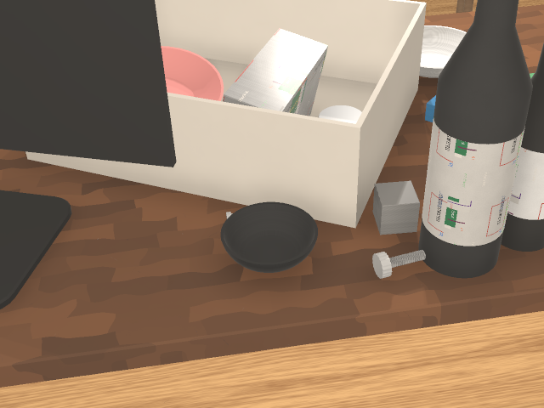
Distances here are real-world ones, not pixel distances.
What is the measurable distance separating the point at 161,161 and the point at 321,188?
187 mm

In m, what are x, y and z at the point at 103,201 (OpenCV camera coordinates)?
(-0.183, -0.002, 0.815)

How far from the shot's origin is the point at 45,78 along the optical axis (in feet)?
1.99

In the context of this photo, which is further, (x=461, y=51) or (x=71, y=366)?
(x=71, y=366)

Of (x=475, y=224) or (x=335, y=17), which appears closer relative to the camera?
(x=475, y=224)

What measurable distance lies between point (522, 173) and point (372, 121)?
0.15m

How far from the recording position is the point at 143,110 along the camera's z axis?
0.60m

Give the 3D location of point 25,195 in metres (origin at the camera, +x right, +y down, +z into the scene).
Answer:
(-0.267, -0.009, 0.811)

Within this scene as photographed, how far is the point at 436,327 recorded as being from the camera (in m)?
1.62

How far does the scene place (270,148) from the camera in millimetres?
744

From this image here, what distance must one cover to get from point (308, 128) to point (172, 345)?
238 mm

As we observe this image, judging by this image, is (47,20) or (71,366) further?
(71,366)

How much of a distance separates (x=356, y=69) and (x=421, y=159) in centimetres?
19.4

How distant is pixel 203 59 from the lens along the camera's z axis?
92.8 centimetres

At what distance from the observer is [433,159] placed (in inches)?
25.82

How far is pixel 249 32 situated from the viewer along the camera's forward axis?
1.02m

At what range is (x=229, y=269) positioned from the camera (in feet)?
2.37

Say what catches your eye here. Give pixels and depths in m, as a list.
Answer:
- cube [395, 207]: 0.736 m
- bolt [387, 263]: 0.692 m
